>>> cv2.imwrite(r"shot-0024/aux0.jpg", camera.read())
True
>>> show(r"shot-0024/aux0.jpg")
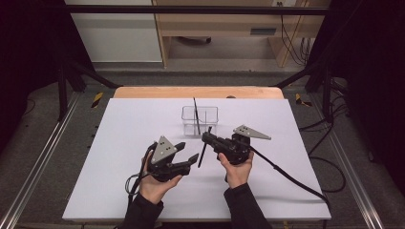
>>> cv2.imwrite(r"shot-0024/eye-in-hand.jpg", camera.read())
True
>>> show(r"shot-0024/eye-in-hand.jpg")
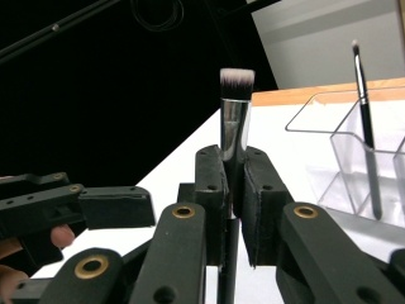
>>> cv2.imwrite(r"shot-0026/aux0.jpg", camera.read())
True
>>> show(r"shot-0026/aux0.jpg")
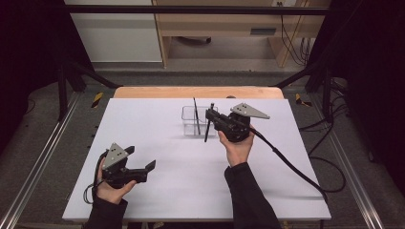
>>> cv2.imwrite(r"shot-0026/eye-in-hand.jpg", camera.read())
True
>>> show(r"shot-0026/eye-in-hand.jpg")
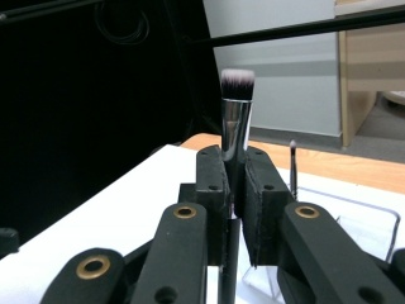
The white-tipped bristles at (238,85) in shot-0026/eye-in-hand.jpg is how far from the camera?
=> 83 millimeters.
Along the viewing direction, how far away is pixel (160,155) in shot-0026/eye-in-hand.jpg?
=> 601 millimeters.
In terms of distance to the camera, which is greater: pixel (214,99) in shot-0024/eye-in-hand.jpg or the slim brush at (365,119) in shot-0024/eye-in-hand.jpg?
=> Pixel (214,99) in shot-0024/eye-in-hand.jpg.
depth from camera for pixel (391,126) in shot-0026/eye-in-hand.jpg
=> 1533 millimeters.
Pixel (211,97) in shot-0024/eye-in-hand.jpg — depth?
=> 1637 millimeters.
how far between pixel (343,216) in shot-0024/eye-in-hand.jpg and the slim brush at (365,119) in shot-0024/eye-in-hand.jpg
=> 96 millimeters.
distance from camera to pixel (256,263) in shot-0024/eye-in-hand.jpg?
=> 83 millimeters.
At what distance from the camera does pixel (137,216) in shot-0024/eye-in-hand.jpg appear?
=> 156 millimeters.
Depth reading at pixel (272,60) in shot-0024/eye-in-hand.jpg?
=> 1662 millimeters.
